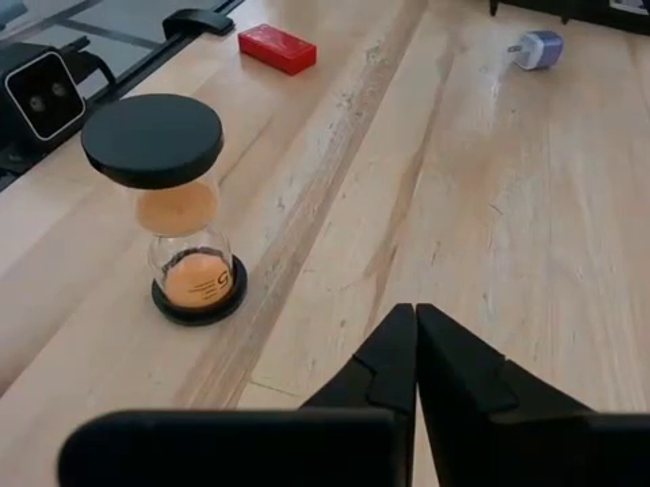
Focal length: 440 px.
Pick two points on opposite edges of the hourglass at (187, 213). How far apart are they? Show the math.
Real size ≈ 10.5 cm
Endpoints: (134, 97), (232, 310)
Size in pixels = √((232 - 134)² + (310 - 97)²) = 234 px
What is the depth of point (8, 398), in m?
0.181
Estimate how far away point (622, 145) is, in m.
0.362
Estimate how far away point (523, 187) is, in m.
0.312
